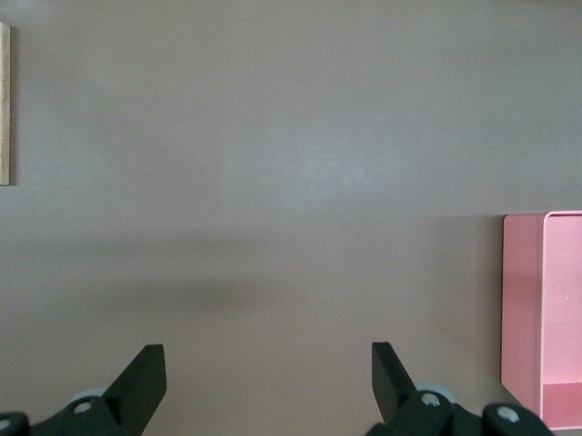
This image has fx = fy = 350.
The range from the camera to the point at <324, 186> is 0.57 m.
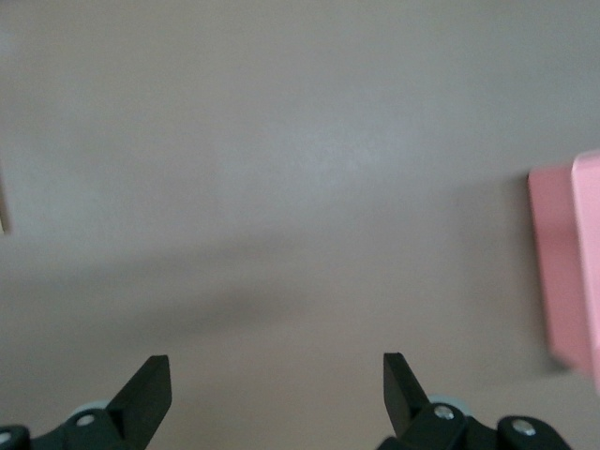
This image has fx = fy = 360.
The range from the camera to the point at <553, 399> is 0.59 m.
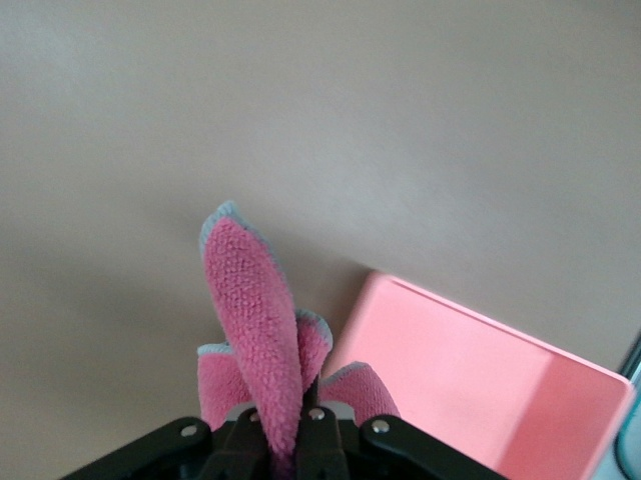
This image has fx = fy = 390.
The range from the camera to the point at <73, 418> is 0.44 m.
